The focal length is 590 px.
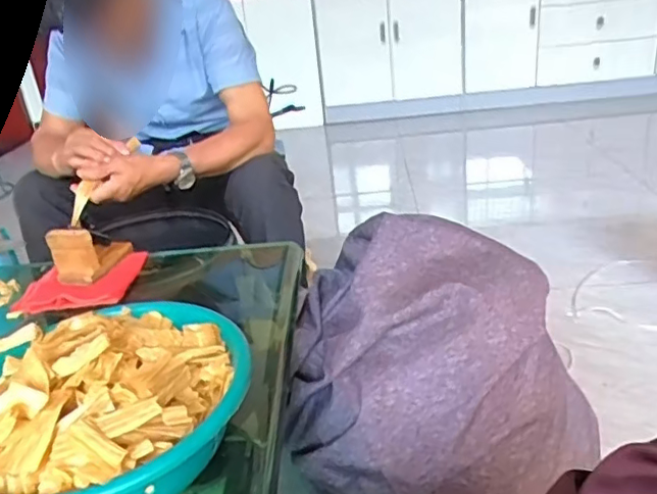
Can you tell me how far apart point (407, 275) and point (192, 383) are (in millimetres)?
377

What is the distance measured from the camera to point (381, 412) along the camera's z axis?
72.2cm

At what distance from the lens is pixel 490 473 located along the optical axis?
0.74 m

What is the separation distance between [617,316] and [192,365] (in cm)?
129.9

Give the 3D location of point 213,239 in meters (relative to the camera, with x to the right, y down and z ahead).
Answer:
(-0.252, -0.017, 1.305)

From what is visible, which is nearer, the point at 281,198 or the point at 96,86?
the point at 281,198

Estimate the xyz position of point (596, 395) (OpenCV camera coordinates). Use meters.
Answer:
(0.559, 0.310, 1.241)

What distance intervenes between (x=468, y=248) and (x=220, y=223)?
0.59 meters

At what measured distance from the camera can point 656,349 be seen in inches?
54.45

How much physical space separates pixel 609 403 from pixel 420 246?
0.61 metres

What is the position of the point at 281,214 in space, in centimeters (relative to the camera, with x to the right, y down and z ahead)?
(-9.0, -6.1, 112.9)

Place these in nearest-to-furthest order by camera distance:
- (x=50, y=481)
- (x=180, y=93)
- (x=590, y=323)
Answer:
(x=50, y=481) → (x=180, y=93) → (x=590, y=323)

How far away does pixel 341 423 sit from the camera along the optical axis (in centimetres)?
75.7

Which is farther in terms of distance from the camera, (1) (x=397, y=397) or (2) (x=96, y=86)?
(2) (x=96, y=86)

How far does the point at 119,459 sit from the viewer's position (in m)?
0.43

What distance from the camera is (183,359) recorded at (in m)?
0.54

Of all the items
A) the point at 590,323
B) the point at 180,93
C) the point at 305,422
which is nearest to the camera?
the point at 305,422

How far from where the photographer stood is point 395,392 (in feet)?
2.38

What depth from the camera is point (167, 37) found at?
3.771 feet

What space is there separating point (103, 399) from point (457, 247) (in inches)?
21.84

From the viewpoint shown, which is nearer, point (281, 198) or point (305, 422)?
point (305, 422)

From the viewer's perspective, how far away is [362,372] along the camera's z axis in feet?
2.48

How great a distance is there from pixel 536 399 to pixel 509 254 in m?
0.22
